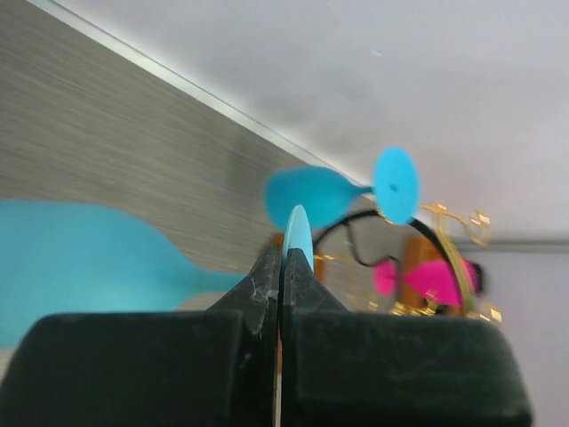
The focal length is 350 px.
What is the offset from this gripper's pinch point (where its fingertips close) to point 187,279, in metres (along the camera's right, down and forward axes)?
(-0.045, 0.014, 0.019)

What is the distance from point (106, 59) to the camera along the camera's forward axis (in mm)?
416

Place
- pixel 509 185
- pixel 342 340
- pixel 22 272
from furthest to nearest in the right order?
pixel 509 185
pixel 22 272
pixel 342 340

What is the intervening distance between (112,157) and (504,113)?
485 millimetres

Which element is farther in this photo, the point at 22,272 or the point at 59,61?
the point at 59,61

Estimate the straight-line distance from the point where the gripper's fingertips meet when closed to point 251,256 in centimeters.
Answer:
39.0

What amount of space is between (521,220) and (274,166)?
56.1 centimetres

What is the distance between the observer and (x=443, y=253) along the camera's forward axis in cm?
38.8

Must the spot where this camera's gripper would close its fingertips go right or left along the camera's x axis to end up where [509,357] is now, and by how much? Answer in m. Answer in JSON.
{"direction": "right", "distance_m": 0.024}

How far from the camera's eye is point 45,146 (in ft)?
1.226

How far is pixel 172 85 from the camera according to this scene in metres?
0.469

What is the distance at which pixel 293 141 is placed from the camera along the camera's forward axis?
0.607 meters

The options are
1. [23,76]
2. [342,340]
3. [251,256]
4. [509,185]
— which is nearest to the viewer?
[342,340]

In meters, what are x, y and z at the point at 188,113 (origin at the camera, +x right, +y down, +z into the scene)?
(-0.133, -0.140, 0.479)

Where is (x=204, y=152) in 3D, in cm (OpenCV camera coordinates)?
(-11.2, -8.8, 49.2)

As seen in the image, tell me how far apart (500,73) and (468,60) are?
4.0cm

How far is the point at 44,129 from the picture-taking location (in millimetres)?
373

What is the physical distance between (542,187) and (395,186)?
419 millimetres

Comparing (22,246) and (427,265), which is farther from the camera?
(427,265)

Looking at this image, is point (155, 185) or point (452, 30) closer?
point (452, 30)

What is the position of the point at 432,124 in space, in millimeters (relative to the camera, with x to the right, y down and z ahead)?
(208, -126, 487)

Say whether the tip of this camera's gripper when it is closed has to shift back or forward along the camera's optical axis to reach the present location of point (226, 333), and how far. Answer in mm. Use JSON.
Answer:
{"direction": "back", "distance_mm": 114}

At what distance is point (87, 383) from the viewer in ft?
0.102

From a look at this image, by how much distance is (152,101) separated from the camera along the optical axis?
1.471ft

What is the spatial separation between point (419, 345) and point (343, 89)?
45.7 cm

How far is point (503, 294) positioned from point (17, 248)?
98.3 cm

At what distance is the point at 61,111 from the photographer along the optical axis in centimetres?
38.4
